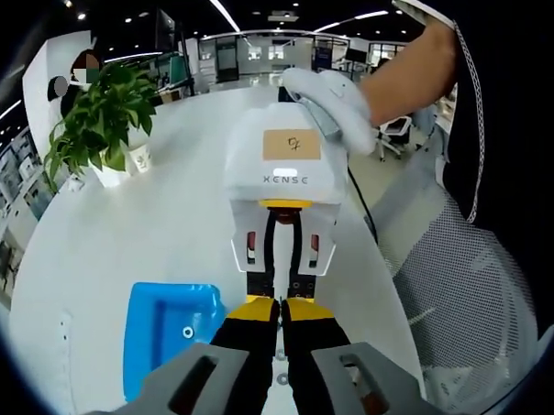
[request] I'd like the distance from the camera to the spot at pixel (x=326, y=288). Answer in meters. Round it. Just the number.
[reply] 0.24
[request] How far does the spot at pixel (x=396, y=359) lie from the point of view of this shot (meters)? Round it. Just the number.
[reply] 0.15
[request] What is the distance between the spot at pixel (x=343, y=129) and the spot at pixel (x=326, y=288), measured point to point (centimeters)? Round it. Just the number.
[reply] 21
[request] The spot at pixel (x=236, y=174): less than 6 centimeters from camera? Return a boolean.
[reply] False
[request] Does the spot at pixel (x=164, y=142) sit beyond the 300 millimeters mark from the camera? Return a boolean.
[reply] True
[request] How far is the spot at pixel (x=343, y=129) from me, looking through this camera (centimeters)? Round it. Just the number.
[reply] 9
